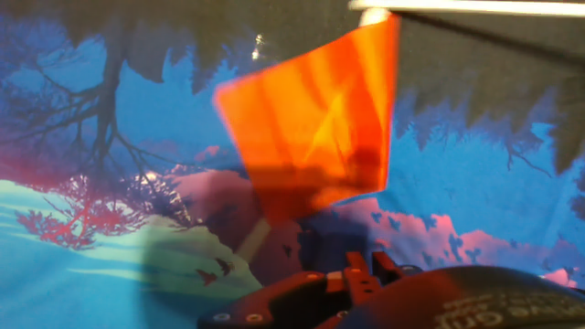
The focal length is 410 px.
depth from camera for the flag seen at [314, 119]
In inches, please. 15.1 inches
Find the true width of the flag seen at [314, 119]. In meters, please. 0.152 meters
